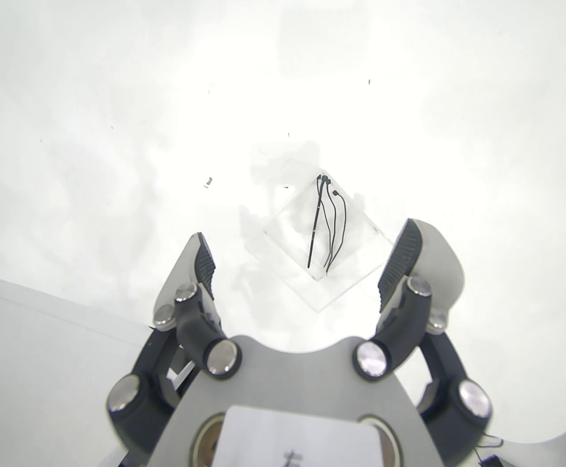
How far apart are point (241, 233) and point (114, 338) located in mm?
1565

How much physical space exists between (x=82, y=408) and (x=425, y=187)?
254.9cm

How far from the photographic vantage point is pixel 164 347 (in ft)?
0.240

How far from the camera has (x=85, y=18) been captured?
16.0 cm

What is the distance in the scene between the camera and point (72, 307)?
111.4cm

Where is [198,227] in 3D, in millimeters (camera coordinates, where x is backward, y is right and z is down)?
(-210, -109, 10)

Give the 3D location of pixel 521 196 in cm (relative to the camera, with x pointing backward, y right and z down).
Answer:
(-17.7, 19.9, -2.0)

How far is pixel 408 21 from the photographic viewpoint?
0.481 ft

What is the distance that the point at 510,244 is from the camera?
7.53 inches

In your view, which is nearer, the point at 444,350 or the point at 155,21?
the point at 444,350

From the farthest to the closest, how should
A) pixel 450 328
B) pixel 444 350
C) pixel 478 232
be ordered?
pixel 450 328 > pixel 478 232 > pixel 444 350

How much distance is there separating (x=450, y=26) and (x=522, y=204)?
6.36 inches

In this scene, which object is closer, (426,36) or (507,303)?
(426,36)

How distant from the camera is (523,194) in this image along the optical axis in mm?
177

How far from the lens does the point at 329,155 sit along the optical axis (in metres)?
0.179

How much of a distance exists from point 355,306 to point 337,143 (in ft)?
0.590

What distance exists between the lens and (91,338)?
3.866ft

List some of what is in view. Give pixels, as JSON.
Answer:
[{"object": "small clear square tray", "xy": [355, 270]}]
